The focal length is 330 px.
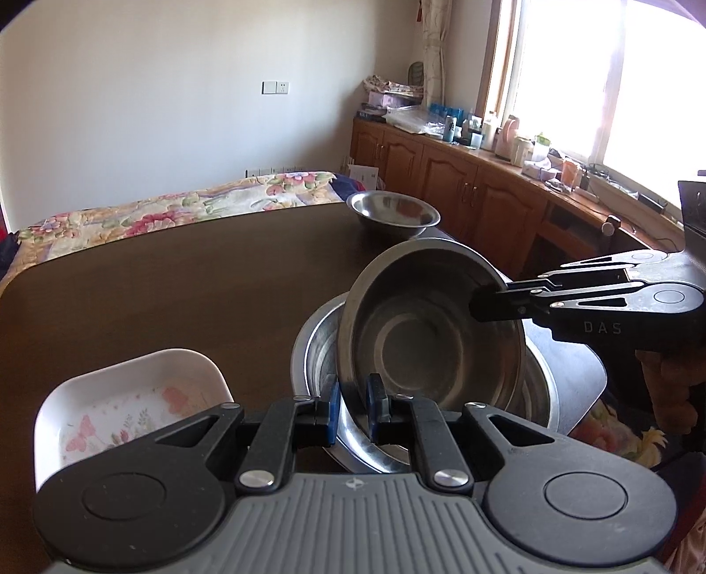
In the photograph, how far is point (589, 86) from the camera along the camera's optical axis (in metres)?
1.070

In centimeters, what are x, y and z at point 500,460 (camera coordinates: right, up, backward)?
(3.3, -3.6, -6.6)

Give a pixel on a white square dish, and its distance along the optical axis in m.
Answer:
(128, 398), 0.186 m

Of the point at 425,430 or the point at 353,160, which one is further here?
the point at 353,160

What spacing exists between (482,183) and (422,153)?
17.36 inches

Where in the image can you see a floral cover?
(177, 208)

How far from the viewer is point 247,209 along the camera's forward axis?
1.117 metres

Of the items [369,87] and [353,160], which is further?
[353,160]

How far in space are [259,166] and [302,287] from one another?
6.437 feet

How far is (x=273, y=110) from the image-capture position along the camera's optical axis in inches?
70.01

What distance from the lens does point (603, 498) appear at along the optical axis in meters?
0.043

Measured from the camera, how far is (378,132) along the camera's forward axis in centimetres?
188.9

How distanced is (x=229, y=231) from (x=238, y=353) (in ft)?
0.749

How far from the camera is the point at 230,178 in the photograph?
1.918 metres

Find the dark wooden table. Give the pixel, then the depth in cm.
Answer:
(177, 287), 31.1 cm

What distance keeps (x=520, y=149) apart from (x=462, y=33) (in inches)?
38.72

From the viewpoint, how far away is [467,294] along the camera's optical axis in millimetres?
201

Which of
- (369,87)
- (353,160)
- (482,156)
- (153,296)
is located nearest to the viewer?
(153,296)

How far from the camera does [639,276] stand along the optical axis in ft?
0.434

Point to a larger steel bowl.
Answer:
[318, 345]

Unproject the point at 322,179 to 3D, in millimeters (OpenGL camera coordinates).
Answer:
(-156, 568, -1382)
